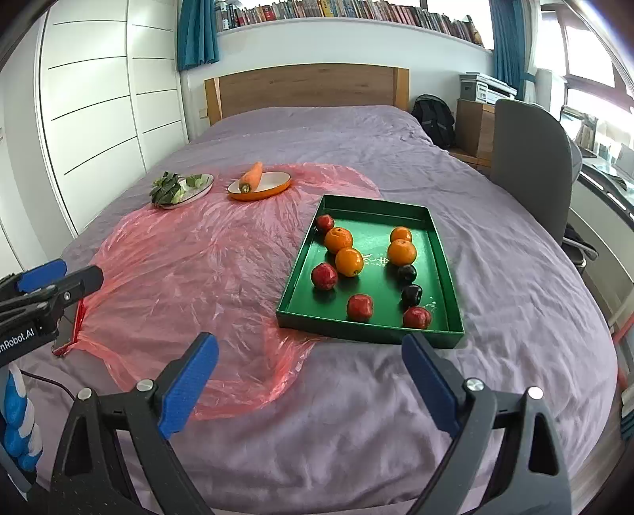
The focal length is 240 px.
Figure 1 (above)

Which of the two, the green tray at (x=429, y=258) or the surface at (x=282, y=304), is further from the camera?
green tray at (x=429, y=258)
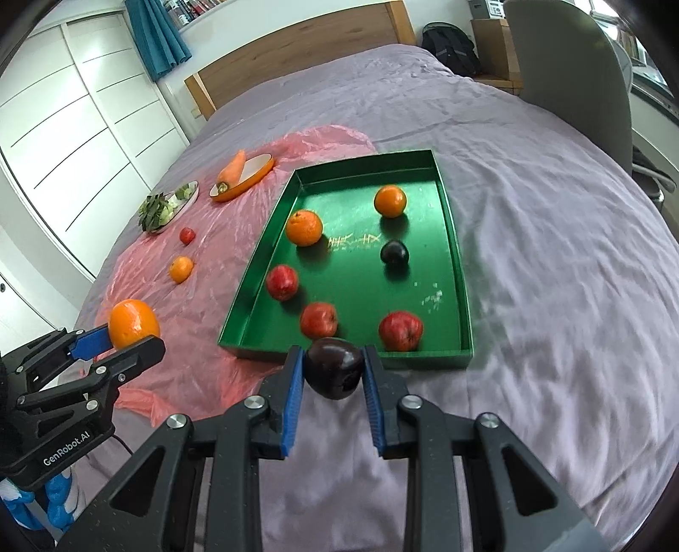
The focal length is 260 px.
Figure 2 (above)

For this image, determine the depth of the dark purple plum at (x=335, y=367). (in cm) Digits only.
10.3
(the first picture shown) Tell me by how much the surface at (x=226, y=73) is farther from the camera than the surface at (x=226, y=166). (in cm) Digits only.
63.3
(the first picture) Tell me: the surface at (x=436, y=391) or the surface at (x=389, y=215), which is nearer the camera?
surface at (x=436, y=391)
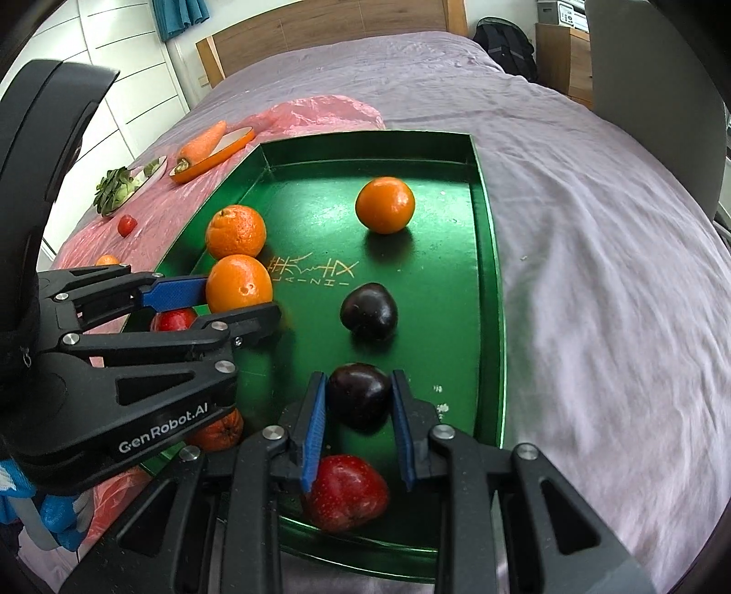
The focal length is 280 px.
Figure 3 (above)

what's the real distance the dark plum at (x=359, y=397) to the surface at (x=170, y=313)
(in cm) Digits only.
11.9
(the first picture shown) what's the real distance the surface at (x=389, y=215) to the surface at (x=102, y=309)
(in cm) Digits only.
58.1
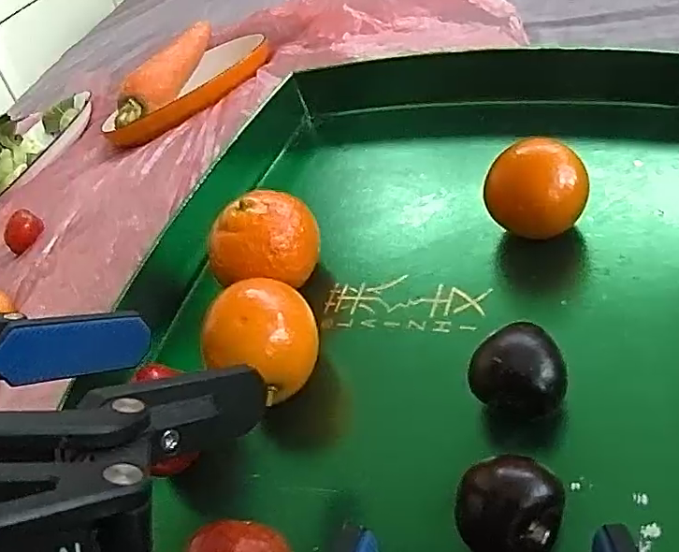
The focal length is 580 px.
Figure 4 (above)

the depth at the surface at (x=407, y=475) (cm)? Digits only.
15.9
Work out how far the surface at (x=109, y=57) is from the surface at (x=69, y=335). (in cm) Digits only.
80.6
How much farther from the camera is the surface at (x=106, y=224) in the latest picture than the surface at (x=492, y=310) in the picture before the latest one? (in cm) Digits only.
23.1
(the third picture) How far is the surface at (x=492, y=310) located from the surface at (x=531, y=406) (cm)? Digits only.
4.8
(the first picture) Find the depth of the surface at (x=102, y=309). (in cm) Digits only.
31.1
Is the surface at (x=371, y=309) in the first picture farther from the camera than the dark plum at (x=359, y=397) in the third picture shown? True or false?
True
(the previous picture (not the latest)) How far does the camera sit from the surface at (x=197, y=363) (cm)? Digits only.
7.8
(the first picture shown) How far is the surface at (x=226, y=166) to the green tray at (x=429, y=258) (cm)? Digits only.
70.9
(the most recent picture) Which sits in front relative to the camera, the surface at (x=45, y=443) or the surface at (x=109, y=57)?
surface at (x=45, y=443)
